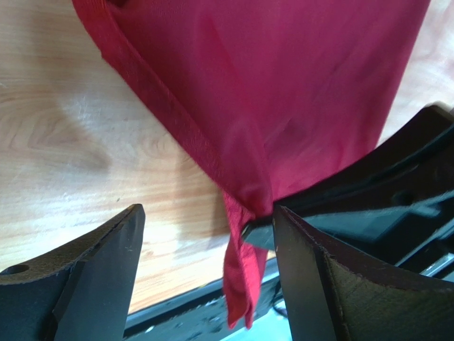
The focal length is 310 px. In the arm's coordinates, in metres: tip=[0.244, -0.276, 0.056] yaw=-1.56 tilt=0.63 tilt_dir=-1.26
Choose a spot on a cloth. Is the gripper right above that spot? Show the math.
Cloth: pixel (263, 76)
Where the gripper would land: (161, 161)
Gap right in the picture ~ 0.068 m
Gap up in the picture ~ 0.037 m
Picture right, in the arm's axes = (cos(yaw), sin(yaw)) = (cos(-1.56), sin(-1.56)) = (0.011, -1.000)
Picture up, in the arm's axes = (-sin(yaw), cos(yaw)) = (1.000, 0.011)
Move = gap right * picture right + gap up * picture up = 0.068 * (0.011, -1.000) + 0.037 * (1.000, 0.011) = (0.038, -0.068) m
New position = tip + move = (0.244, -0.276) + (0.038, -0.068) = (0.282, -0.344) m
Length of the move = sqrt(0.038**2 + (-0.068)**2) = 0.078 m
Lined up (within 0.02 m)? 0.078 >= 0.02, so no
